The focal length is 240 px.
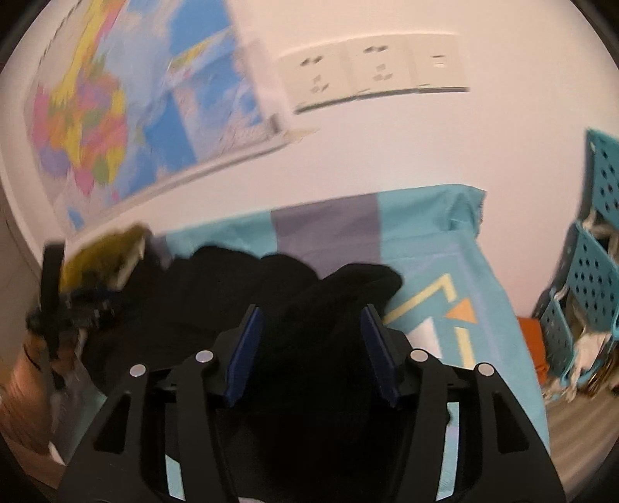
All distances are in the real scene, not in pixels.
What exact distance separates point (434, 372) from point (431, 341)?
5.89 inches

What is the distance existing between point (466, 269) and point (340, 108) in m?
0.270

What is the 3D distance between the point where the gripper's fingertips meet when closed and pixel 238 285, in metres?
0.153

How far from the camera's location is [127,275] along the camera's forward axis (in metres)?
0.370

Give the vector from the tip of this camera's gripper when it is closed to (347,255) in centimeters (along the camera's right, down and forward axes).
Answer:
(5.2, -3.0, 20.0)

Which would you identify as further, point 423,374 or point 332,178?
point 332,178

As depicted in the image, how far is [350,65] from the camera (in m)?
0.249

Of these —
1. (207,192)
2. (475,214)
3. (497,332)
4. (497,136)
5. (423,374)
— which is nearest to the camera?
(423,374)

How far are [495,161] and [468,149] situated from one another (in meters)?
0.060

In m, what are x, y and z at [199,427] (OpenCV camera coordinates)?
(-0.028, 0.045, 0.044)

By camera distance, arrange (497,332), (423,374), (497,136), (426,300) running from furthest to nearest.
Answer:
1. (497,136)
2. (426,300)
3. (497,332)
4. (423,374)

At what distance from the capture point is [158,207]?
1.449 feet

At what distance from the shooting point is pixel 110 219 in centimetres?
49.1

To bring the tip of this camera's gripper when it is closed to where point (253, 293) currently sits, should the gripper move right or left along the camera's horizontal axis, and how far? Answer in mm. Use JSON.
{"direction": "left", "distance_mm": 62}

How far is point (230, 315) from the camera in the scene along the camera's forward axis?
0.740 ft

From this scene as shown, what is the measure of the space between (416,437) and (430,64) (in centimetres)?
38.4

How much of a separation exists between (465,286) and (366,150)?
233 mm

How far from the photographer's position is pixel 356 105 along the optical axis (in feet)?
0.942

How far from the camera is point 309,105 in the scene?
29.6 cm

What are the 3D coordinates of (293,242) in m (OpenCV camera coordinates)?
(-0.028, -0.015, 0.404)

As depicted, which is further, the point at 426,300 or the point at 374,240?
the point at 374,240

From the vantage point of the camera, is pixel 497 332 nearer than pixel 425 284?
Yes

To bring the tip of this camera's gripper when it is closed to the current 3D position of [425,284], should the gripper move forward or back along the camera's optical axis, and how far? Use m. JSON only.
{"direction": "forward", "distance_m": 0.116}

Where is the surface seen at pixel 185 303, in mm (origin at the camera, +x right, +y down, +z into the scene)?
(-145, 61, 246)

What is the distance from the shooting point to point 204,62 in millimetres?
258

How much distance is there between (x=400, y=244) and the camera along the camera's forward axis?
31.2 cm
